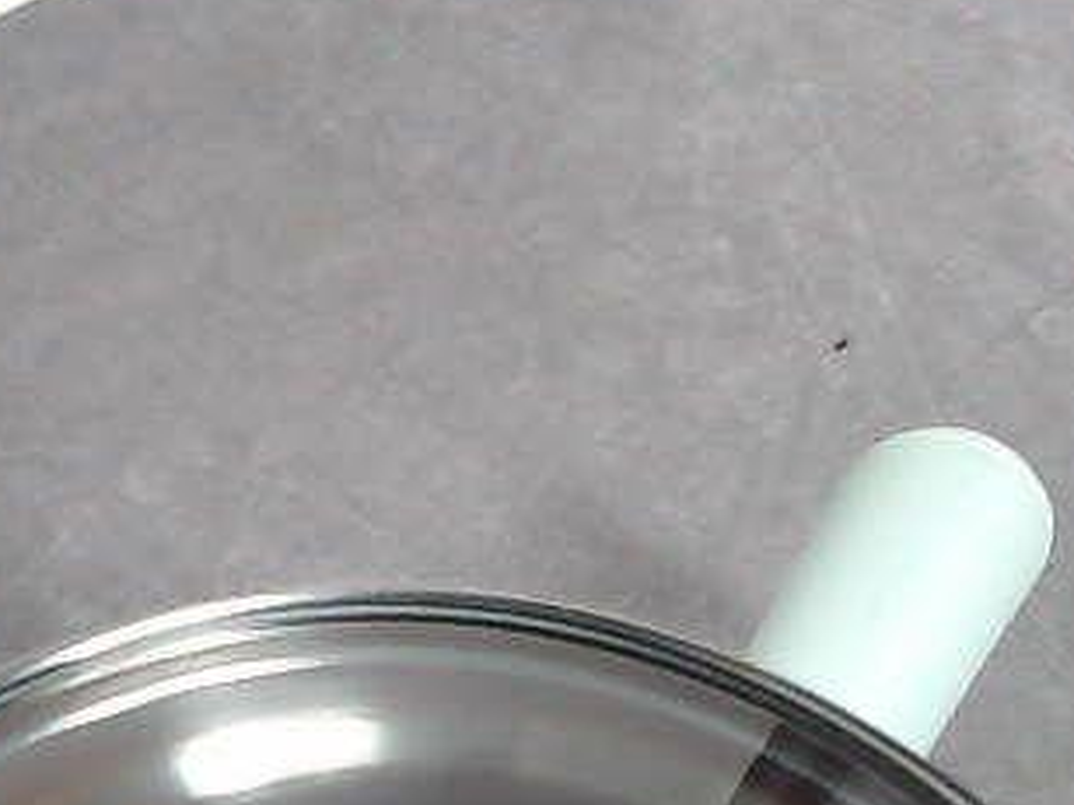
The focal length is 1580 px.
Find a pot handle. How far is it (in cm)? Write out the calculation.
Position in the image: (907, 579)
Endpoints: (822, 520), (1007, 627)
Size in pixels = √((1007 − 822)² + (627 − 520)²) = 214 px
True size ≈ 3.2 cm
Distance = focal length × true size / size in pixels = 1580 × 3.2 / 214 = 23.6 cm
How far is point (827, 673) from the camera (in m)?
0.22
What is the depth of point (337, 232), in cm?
45.1
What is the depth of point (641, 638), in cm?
17.8
